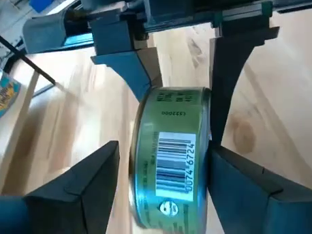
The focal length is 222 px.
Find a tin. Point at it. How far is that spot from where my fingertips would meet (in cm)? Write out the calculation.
Where the fingertips would meet: pixel (163, 152), depth ~ 11.0 cm
Tin: pixel (172, 155), depth ~ 9.0 cm
Ahead = object depth - fingertip depth = 9.0 - 11.0 = -2.0 cm
Right of the fingertips ~ 0.2 cm
Down from the fingertips ~ -0.2 cm
Straight-line distance = sqrt(ahead**2 + right**2 + down**2) = sqrt((-2.0)**2 + 0.2**2 + (-0.2)**2) = 2.0 cm
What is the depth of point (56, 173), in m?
0.277
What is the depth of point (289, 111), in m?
0.172
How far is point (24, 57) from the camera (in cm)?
36.1
